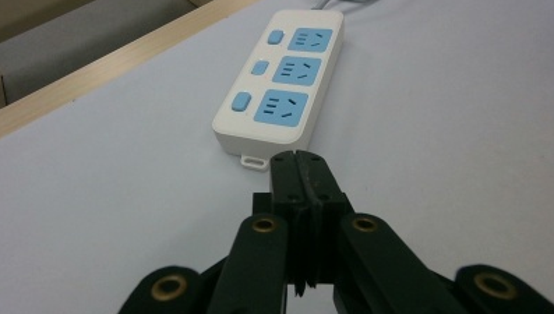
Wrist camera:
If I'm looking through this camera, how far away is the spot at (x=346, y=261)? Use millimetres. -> Around 68mm.
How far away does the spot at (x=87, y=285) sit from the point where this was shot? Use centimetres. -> Around 19.8cm.
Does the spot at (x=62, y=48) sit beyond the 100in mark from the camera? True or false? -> False.
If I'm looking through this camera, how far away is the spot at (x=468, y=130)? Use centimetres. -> Around 23.1cm.
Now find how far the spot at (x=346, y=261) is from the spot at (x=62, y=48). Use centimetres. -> Around 225.3cm.
